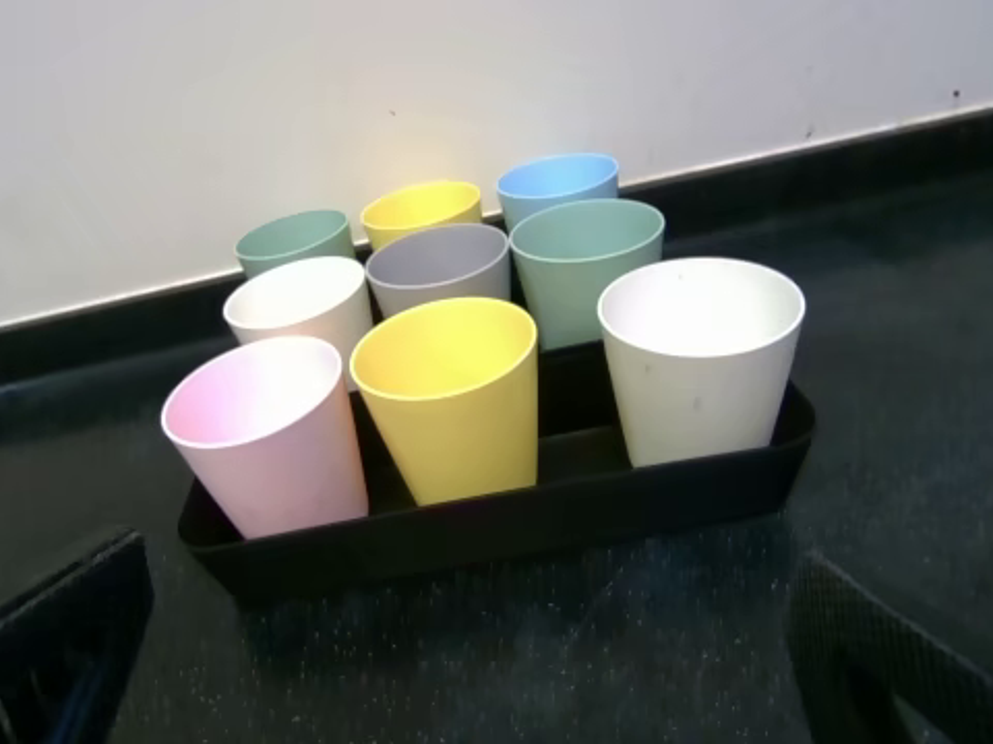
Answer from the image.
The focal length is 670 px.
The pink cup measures 0.068 meters across.
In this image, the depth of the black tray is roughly 0.272 meters.
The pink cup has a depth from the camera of 0.246 meters.
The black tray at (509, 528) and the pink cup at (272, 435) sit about 0.102 meters from each other.
